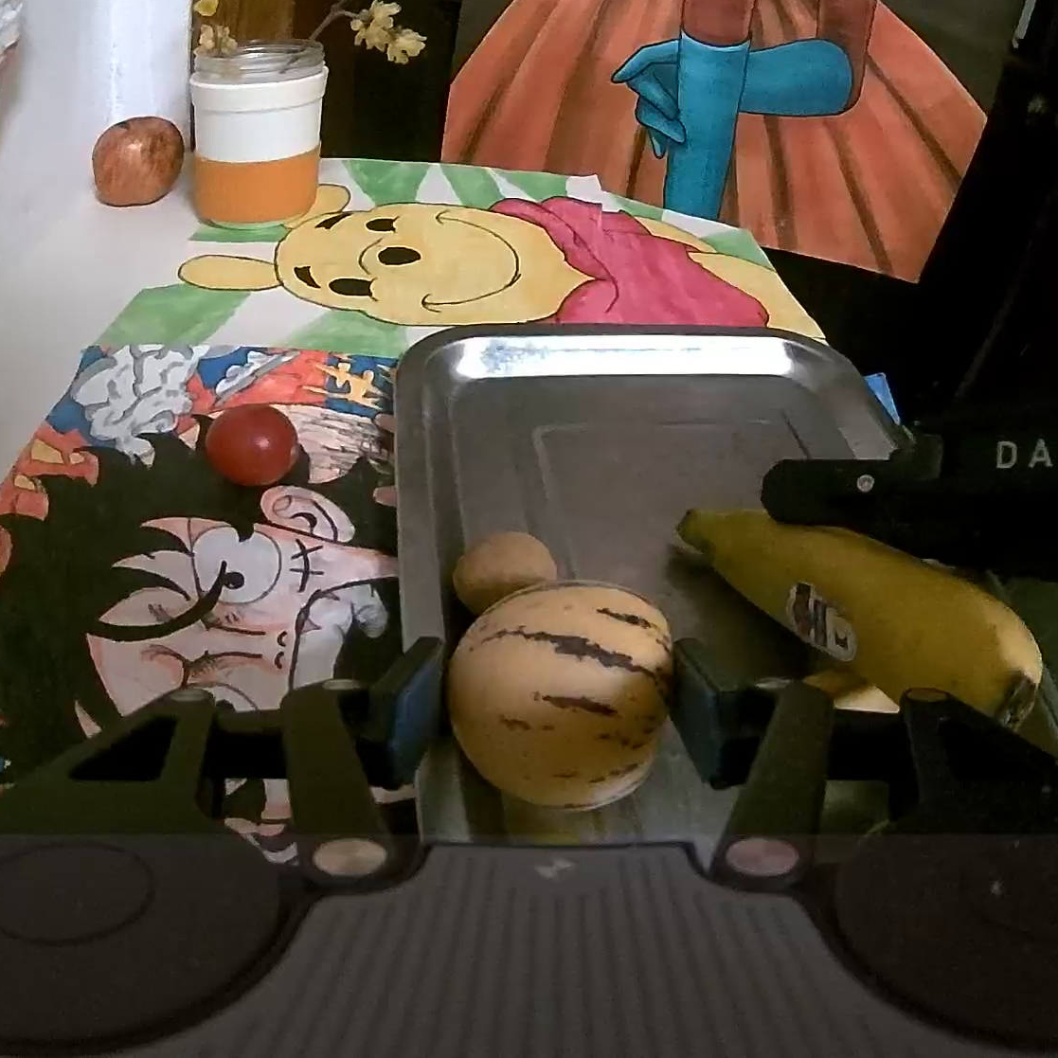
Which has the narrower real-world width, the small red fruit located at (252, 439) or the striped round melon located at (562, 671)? small red fruit
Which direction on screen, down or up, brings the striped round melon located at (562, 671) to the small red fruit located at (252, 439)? up
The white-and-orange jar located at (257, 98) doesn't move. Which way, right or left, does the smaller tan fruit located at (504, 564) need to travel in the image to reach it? left
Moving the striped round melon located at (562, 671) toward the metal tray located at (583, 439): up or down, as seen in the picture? up
